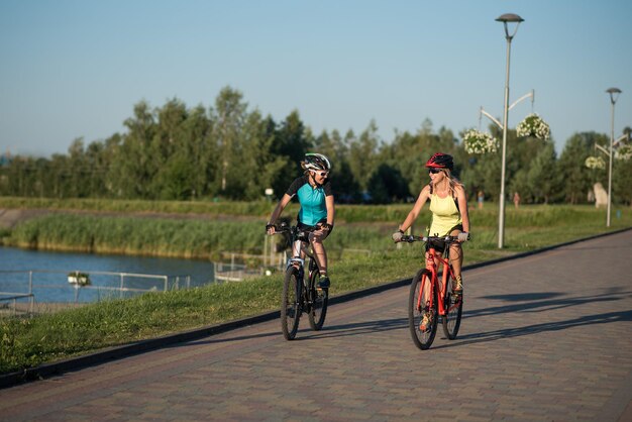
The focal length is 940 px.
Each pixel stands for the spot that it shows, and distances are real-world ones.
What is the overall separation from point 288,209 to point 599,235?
1383 inches

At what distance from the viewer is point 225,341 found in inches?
380

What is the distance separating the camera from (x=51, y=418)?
626 centimetres

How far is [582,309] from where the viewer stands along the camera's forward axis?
515 inches

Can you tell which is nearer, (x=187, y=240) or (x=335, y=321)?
(x=335, y=321)

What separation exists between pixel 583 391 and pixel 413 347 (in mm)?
2333

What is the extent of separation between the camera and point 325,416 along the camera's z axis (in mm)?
6430

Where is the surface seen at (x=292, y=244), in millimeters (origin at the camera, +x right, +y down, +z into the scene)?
(-250, 356, 9891)

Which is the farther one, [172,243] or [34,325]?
[172,243]

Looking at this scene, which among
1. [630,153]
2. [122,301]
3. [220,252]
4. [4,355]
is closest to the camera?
[4,355]

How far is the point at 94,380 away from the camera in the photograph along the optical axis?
7559 mm

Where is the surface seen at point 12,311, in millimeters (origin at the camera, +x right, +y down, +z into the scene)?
(-5764, 1909, 17828)

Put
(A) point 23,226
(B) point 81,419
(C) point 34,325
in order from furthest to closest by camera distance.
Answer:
(A) point 23,226 > (C) point 34,325 > (B) point 81,419

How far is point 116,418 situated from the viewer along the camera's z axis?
6293 millimetres

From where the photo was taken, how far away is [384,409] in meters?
6.69

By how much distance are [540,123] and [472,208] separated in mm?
41684

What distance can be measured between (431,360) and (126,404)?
318cm

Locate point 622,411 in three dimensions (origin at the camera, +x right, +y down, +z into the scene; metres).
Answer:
(2.21, 1.44, 6.76)

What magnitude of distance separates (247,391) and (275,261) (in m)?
43.5

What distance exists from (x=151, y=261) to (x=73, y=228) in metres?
12.1

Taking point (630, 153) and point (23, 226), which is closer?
point (630, 153)

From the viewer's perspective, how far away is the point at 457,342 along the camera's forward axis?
990cm

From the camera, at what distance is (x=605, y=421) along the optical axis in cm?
642
